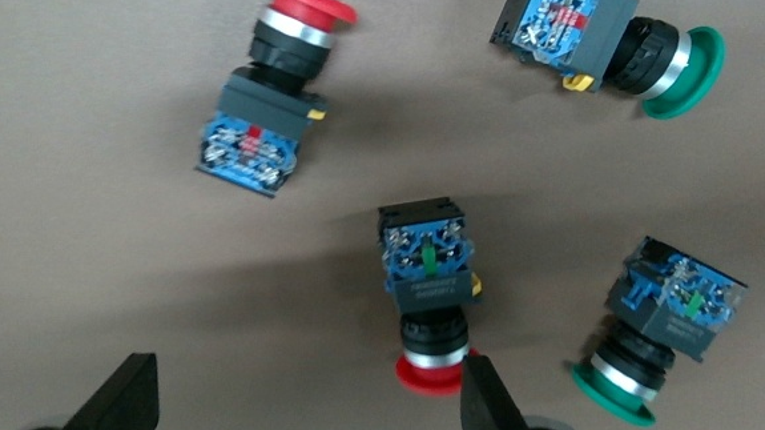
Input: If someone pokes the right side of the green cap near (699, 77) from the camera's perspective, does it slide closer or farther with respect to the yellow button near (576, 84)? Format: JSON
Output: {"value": "closer"}
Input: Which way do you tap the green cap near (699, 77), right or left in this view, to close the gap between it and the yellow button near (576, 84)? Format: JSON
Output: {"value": "left"}
